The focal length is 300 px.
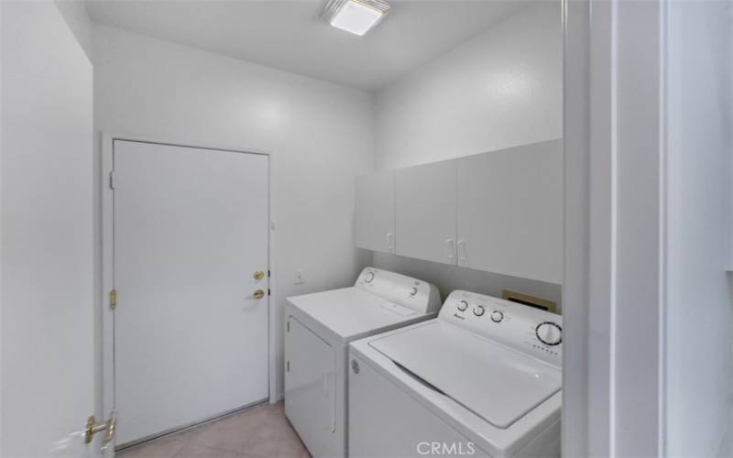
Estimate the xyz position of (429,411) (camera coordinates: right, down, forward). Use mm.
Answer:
(238, 693, 1124)

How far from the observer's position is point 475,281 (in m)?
2.02

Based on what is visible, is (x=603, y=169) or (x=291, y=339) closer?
(x=603, y=169)

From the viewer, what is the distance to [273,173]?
2.43 metres

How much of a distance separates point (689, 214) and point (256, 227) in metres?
2.37

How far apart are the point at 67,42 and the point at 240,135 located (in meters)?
1.67

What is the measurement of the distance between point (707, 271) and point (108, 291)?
2.63 meters

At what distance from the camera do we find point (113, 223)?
6.20ft

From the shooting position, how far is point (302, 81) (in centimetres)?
255

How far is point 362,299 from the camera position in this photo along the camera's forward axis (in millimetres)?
2320

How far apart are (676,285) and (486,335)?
1.35 metres

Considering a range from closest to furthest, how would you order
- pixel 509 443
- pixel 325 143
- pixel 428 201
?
pixel 509 443 → pixel 428 201 → pixel 325 143

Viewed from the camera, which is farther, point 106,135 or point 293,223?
point 293,223

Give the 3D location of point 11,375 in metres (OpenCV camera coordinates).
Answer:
(-0.53, 0.22, 0.44)

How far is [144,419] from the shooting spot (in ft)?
6.49

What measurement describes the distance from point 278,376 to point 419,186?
1918mm

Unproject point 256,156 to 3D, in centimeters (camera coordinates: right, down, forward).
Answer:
(-88, -58, 236)

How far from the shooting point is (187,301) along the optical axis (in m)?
2.13

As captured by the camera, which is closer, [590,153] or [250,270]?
[590,153]

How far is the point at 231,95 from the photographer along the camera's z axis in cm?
226

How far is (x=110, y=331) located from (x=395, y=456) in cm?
189

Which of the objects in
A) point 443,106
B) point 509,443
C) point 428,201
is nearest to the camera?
point 509,443

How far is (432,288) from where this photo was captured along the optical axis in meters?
2.06
